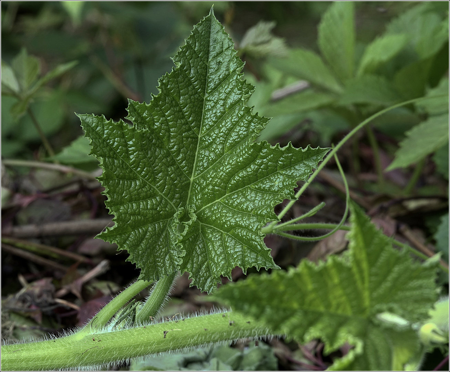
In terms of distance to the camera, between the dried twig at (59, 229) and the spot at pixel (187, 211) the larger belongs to the dried twig at (59, 229).
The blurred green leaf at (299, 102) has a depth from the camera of 41 cm.
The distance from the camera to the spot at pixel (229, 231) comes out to 27 cm.
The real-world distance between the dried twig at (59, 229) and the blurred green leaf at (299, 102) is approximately 17 cm.
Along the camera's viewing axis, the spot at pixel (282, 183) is 27 cm out.
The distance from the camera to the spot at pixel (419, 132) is 36 cm.
